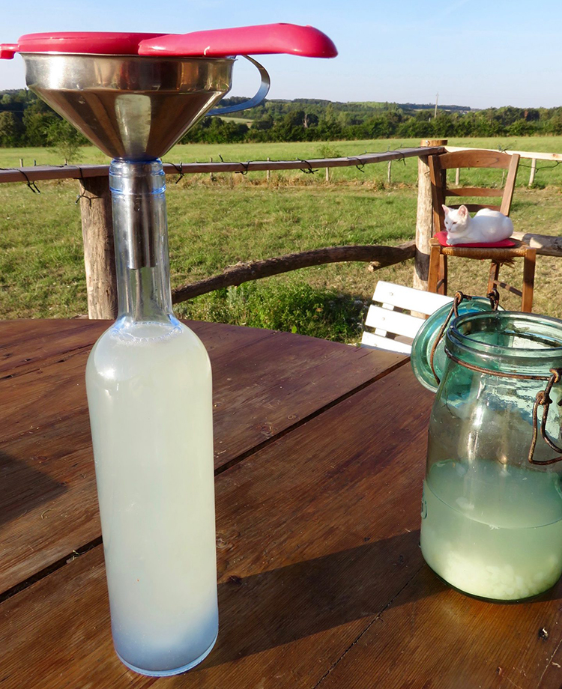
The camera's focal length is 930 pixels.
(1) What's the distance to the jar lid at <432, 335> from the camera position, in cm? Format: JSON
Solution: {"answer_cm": 83.1}
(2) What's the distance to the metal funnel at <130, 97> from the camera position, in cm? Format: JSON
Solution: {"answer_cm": 57.8}
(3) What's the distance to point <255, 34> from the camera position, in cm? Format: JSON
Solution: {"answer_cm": 52.6}
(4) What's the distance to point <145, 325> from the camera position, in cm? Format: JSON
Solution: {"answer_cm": 64.0}
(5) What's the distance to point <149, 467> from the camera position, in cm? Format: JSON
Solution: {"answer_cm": 64.0}
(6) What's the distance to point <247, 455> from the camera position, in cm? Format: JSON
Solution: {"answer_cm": 95.6}
